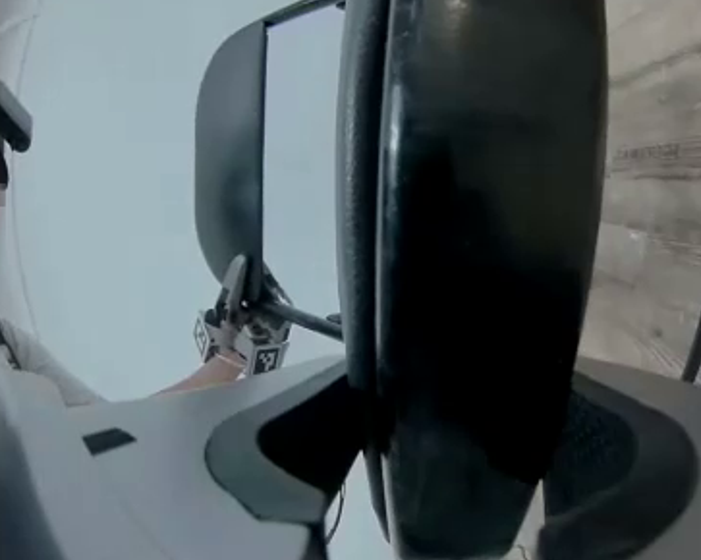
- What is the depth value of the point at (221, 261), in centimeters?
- Around 54.2 cm.
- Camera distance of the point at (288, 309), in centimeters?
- Around 47.3 cm.
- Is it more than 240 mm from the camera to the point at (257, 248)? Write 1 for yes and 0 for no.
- 1
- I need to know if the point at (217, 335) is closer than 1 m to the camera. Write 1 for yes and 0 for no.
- 1
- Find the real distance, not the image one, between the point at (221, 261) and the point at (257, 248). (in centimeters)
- 11.6 cm or so.
